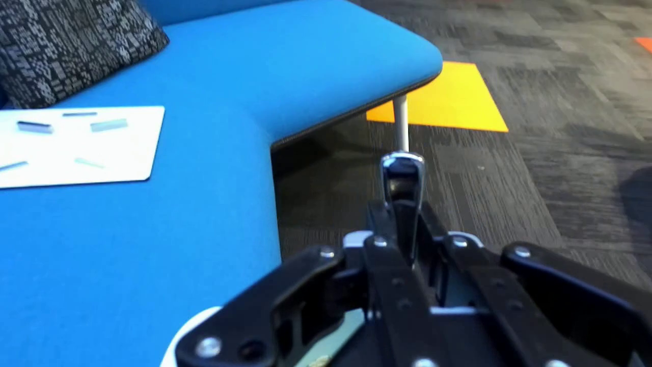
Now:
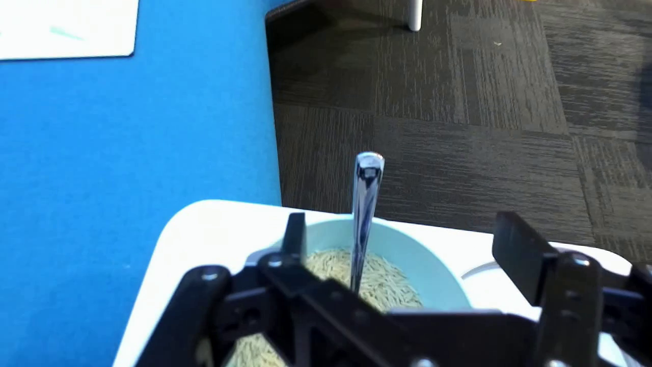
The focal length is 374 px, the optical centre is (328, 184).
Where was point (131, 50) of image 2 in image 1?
[148, 175]
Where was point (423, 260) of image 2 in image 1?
hidden
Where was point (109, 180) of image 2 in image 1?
[107, 299]
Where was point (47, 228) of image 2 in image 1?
[31, 354]
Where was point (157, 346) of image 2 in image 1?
on the gripper
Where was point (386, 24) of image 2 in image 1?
[377, 154]
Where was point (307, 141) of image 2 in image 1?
hidden
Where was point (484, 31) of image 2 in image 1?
[466, 157]
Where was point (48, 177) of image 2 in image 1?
[44, 298]
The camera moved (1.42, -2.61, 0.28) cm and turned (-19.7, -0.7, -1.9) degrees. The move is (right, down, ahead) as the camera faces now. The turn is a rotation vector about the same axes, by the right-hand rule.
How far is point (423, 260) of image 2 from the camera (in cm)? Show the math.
In image 1: hidden, so can't triangulate
Depth ≈ 21.7 cm
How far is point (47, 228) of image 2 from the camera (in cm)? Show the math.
In image 1: (31, 354)
Lens distortion: small
Corrected for the turn = (31, 354) rotated by (19.7, 0.7, 1.9) degrees = (59, 206)
Parallax in y = 206 - 228 = -22 px
Pixels from centre = 206 - 184 = 22 px
Depth = (focal length × move down - pixels from centre × move ahead) / parallax = (374 × (-2.61) - 22 × 0.28) / (-22) = (-976.14 - 6.16) / (-22) = -982.3 / (-22) = 44.6 cm
